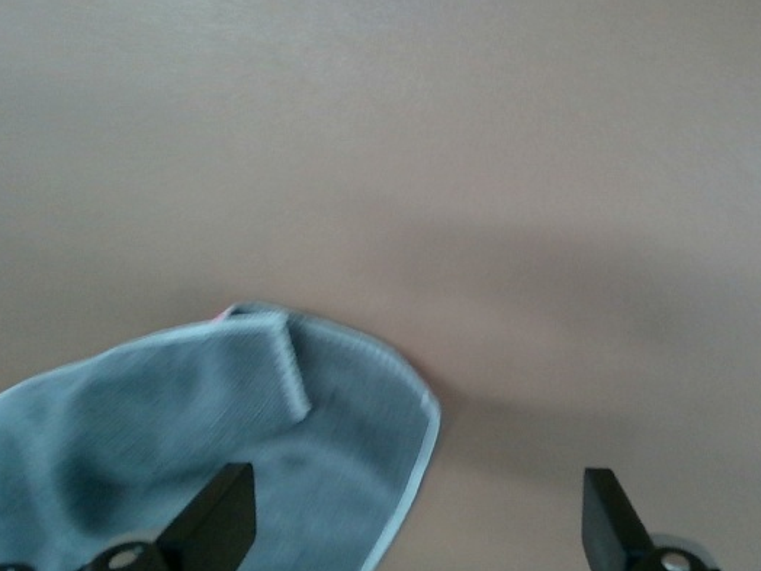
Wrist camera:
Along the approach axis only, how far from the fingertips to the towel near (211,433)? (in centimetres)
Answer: 9.2 cm.
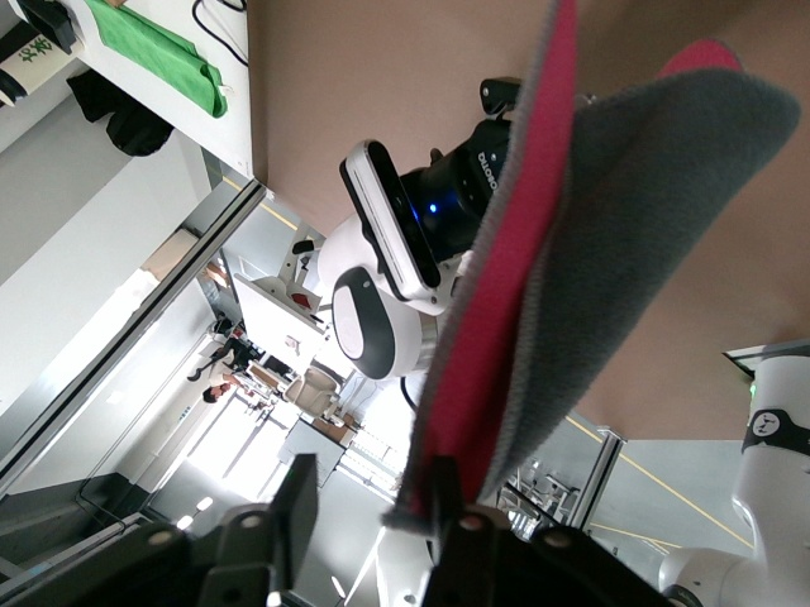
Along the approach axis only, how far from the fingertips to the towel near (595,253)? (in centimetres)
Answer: 1.1 cm.
